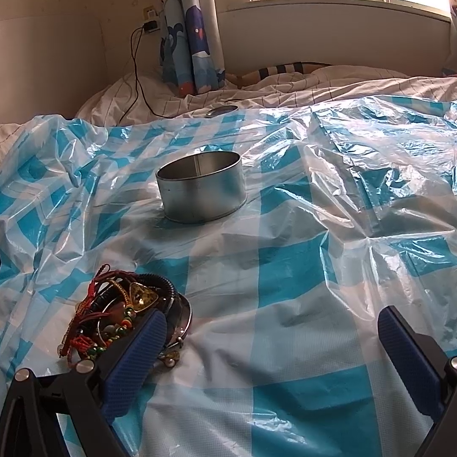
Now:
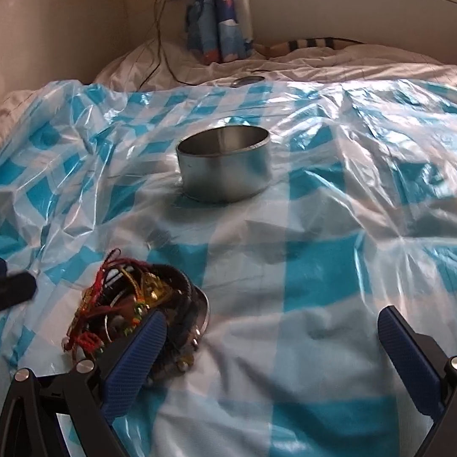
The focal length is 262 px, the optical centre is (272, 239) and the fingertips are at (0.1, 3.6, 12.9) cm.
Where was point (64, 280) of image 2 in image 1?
[58, 297]
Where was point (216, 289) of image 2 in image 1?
[197, 295]
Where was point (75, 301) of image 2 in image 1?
[69, 314]
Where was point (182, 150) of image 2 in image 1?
[161, 176]
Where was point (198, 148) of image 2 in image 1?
[176, 173]
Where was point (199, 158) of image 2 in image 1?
[177, 182]
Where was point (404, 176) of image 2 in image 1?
[367, 182]
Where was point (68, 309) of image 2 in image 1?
[62, 322]
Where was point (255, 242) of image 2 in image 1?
[231, 252]
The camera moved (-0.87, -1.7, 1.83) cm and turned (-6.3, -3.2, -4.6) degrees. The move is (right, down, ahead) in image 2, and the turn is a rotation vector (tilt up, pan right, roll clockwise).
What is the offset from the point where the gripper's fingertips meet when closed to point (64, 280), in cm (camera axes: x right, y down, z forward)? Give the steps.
Match in image 1: (58, 297)
Lens distortion: significant, but it mostly cancels in the depth
With the camera's turn undone = (58, 297) rotated by (6.3, 3.2, 4.6) degrees = (82, 250)
Disparity in y = 250 - 280 = -30 px
Pixels from centre = 250 - 239 = 11 px
Depth = (focal length * move down - pixels from centre * move ahead) / disparity = (262 * (-1.7) - 11 * 1.83) / (-30) = (-445.4 - 20.13) / (-30) = -465.53 / (-30) = 15.5 cm
Right of the camera ≈ -16.3 cm
Down from the camera ≈ 3.3 cm
From the fingertips = (right, down, depth) - fingertips = (-16.3, 3.3, 15.5) - (0.1, 3.6, 12.9) = (-16.4, -0.3, 2.6) cm
If I closed now, would that point be between the fingertips? no
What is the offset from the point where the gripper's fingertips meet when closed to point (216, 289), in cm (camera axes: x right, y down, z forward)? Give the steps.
Match in image 1: (197, 295)
Lens distortion: small
With the camera's turn undone = (197, 295) rotated by (6.3, 3.2, 4.6) degrees = (211, 259)
Disparity in y = 259 - 289 = -30 px
Pixels from centre = 259 - 239 = 20 px
Depth = (focal length * move down - pixels from centre * move ahead) / disparity = (262 * (-1.7) - 20 * 1.83) / (-30) = (-445.4 - 36.6) / (-30) = -482 / (-30) = 16.1 cm
Right of the camera = (x - centre x) * depth / focal length = (216 - 272) * 16.1 / 262 = -3.4 cm
Down from the camera = (y - centre y) * depth / focal length = (289 - 239) * 16.1 / 262 = 3.1 cm
From the fingertips = (right, down, depth) - fingertips = (-3.4, 3.1, 16.1) - (0.1, 3.6, 12.9) = (-3.5, -0.5, 3.2) cm
If I closed now, would that point be between the fingertips? no
